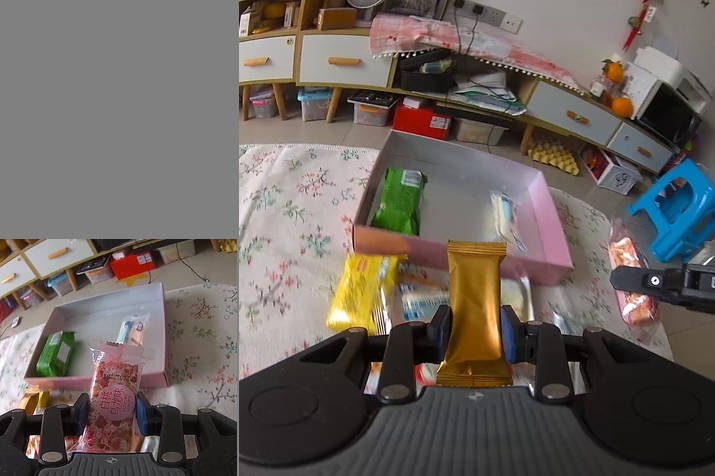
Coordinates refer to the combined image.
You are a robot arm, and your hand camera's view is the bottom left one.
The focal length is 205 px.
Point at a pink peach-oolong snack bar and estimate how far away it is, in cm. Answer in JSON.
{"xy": [115, 394], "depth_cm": 12.4}
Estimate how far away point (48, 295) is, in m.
1.315
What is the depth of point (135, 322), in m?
0.359
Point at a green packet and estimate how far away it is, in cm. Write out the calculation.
Position in the image: (56, 353)
Endpoints: (43, 349), (70, 358)
Size in the image = √((70 − 43)² + (358 − 349)²) = 28 px
Actual size ≈ 5.4 cm
Distance = focal length × actual size / size in the image = 205 × 5.4 / 28 = 39.5 cm
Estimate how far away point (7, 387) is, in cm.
42.7
